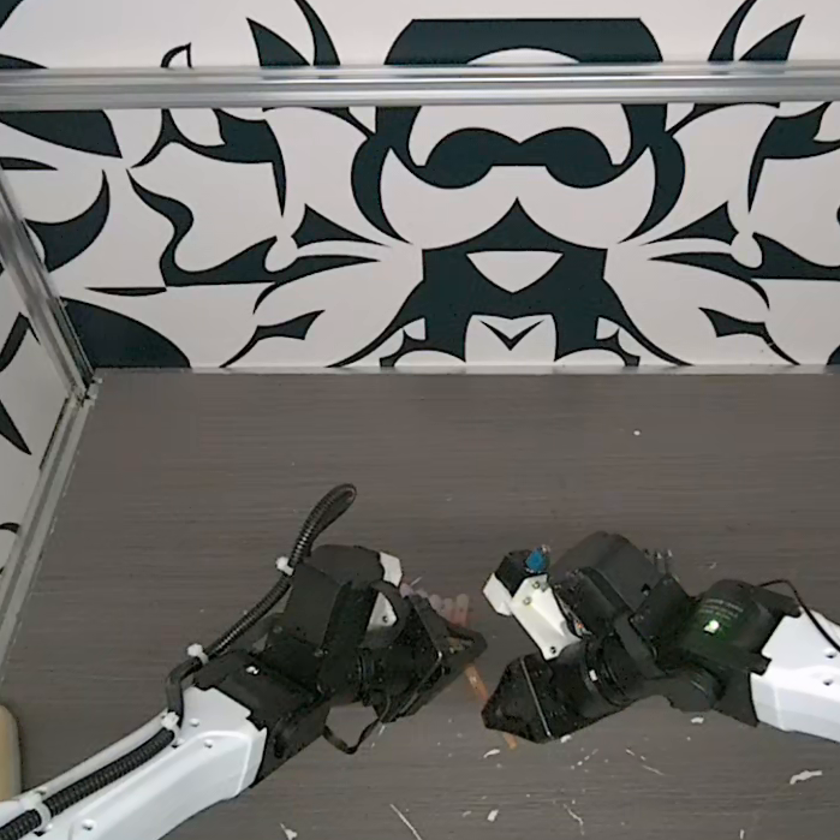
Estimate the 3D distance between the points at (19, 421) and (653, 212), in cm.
81.5
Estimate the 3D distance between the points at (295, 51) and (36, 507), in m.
0.645
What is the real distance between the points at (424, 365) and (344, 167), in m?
0.302
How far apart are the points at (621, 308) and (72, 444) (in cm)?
75.1
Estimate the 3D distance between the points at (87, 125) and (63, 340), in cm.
30.8
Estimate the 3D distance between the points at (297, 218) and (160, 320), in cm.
25.7
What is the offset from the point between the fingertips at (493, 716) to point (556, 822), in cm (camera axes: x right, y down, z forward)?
6.2, 12.4, 8.7
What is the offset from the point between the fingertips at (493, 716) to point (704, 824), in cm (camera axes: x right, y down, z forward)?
20.1, 12.5, 8.3
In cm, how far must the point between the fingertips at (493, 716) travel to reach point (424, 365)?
59.7
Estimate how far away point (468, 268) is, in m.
1.150
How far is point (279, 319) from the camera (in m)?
1.217
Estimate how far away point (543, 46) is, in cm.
95.3
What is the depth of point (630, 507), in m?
1.097
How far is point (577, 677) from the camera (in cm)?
67.4
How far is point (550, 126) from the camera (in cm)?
101.6
